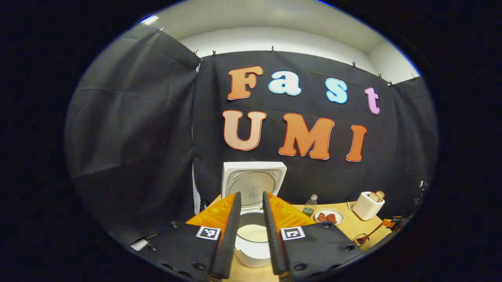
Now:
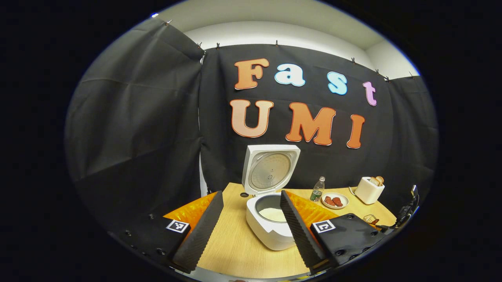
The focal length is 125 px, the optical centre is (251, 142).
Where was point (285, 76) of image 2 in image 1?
[279, 85]
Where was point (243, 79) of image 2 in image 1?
[236, 89]
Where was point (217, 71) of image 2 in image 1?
[212, 80]
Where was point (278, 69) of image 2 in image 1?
[273, 78]
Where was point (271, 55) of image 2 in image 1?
[266, 62]
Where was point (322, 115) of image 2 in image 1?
[319, 127]
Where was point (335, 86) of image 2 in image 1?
[334, 94]
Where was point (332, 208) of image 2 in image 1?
hidden
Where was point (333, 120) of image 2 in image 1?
[331, 131]
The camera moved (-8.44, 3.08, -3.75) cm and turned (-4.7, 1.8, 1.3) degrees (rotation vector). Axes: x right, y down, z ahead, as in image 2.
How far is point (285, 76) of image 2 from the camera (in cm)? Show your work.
Match in image 1: (279, 85)
Lens distortion: too large to triangulate
Estimated depth ~ 78.9 cm
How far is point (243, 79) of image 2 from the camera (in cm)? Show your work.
Match in image 1: (236, 89)
Lens distortion: too large to triangulate
Estimated depth ~ 84.4 cm
